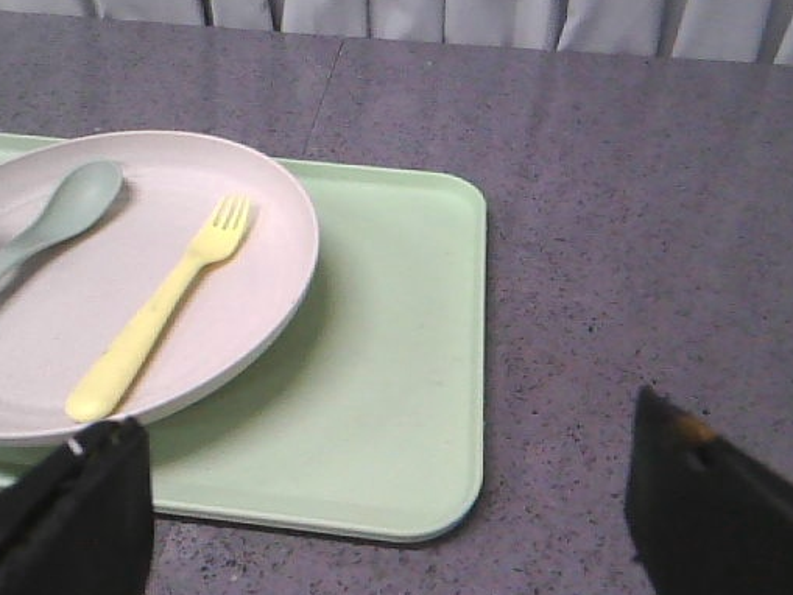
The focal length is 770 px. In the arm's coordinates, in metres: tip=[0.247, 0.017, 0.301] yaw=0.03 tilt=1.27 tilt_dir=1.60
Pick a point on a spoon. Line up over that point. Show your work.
Spoon: pixel (81, 198)
Where the gripper would land: below the image
Offset right in the image ~ -0.180 m
Offset up in the image ~ 0.319 m
Image right, in the arm's axes = (cos(yaw), sin(yaw)) = (cos(0.03), sin(0.03)) = (1.000, 0.030)
Image up, in the arm's axes = (-sin(yaw), cos(yaw)) = (-0.030, 1.000)
Move = offset right * image right + offset up * image up = -0.180 * (1.000, 0.030) + 0.319 * (-0.030, 1.000) = (-0.190, 0.314) m
Target = tip + move = (0.247, 0.017) + (-0.190, 0.314) = (0.057, 0.331) m
Distance to move = sqrt((-0.190)**2 + 0.314**2) = 0.367 m
Lined up before the move (within 0.02 m)? 0.367 >= 0.02, so no
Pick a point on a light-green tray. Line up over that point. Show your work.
Light-green tray: pixel (348, 433)
Where the gripper would land: below the image
Offset right in the image ~ -0.016 m
Offset up in the image ~ 0.159 m
Image right, in the arm's axes = (cos(yaw), sin(yaw)) = (cos(0.03), sin(0.03)) = (1.000, 0.030)
Image up, in the arm's axes = (-sin(yaw), cos(yaw)) = (-0.030, 1.000)
Move = offset right * image right + offset up * image up = -0.016 * (1.000, 0.030) + 0.159 * (-0.030, 1.000) = (-0.021, 0.159) m
Target = tip + move = (0.247, 0.017) + (-0.021, 0.159) = (0.226, 0.176) m
Distance to move = sqrt((-0.021)**2 + 0.159**2) = 0.160 m
Lined up before the move (within 0.02 m)? 0.160 >= 0.02, so no
